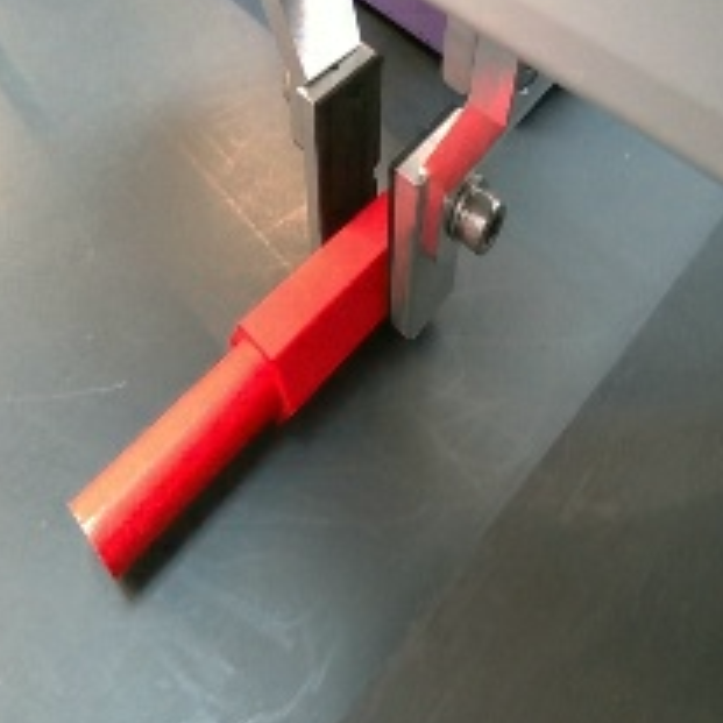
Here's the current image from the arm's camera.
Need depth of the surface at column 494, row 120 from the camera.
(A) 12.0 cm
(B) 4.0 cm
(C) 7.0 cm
A

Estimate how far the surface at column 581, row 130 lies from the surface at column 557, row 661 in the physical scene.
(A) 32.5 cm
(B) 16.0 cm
B

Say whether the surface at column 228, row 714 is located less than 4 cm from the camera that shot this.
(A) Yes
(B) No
B

